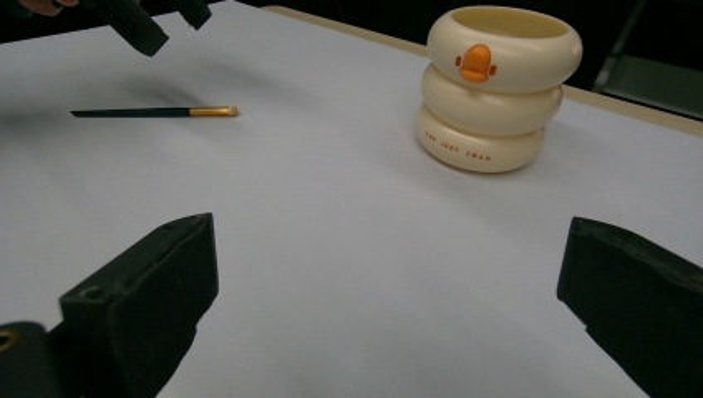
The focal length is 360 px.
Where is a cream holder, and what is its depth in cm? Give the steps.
Location: (491, 113)
Opposite edges: (421, 92), (553, 116)
Apparent size = sqrt((553 - 421)**2 + (116 - 92)**2) = 134 px
True size ~ 9.3 cm
Distance = focal length * true size / apparent size = 360 * 9.3 / 134 = 25.0 cm
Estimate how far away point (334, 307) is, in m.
0.188
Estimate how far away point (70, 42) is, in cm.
47.5
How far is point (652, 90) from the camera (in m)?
1.352
